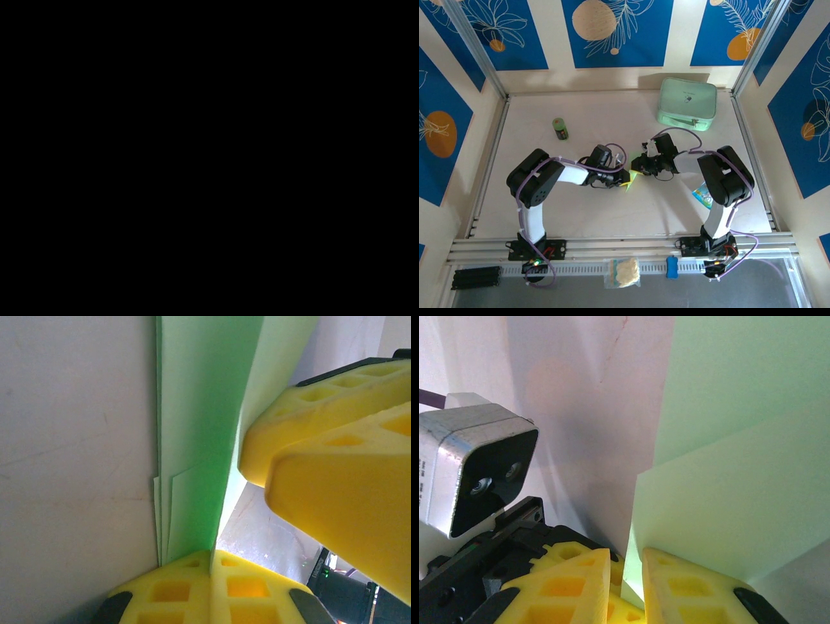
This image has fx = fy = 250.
the spot at pixel 221,508 range from camera - 3.5 inches
straight-line distance the spot at pixel 16,537 to the folded paper @ 204,412 - 2.1 inches
3D dist the spot at pixel 221,508 to the spot at pixel 341,398 - 2.0 inches
line length the spot at pixel 360,432 to the spot at pixel 88,486 - 2.3 inches
the folded paper @ 204,412 depth value - 2.9 inches
